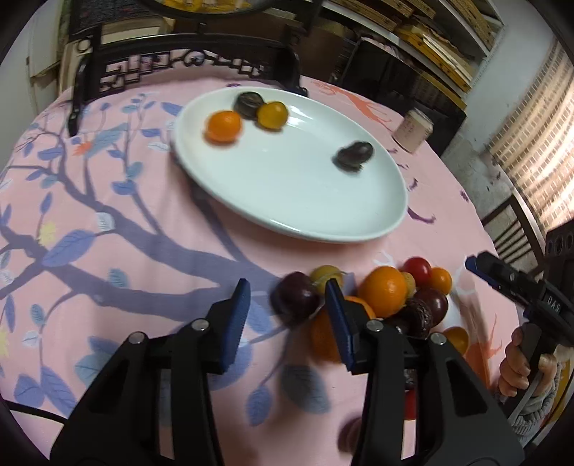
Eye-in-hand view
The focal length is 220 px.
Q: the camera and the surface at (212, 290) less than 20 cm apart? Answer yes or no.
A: yes
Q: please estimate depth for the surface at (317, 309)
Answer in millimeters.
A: 136 mm
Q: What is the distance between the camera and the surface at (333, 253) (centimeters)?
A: 18.2 cm
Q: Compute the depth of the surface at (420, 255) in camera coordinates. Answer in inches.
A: 8.9 in
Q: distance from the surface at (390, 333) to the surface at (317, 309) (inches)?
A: 2.8 in
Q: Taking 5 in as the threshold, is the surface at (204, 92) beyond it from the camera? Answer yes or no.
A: yes
